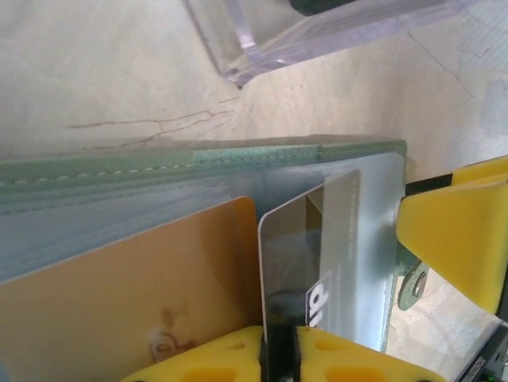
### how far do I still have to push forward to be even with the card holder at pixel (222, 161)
0.6 in

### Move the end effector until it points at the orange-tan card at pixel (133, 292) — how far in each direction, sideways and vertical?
Left: 1.2 in, up: 1.0 in

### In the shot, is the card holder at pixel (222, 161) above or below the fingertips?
Above

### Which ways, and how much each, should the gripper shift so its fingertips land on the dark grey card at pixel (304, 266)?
Right: 0.3 in, up: 0.6 in, forward: 0.6 in

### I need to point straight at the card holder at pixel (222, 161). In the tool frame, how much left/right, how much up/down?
Left: 0.6 in, up: 1.8 in

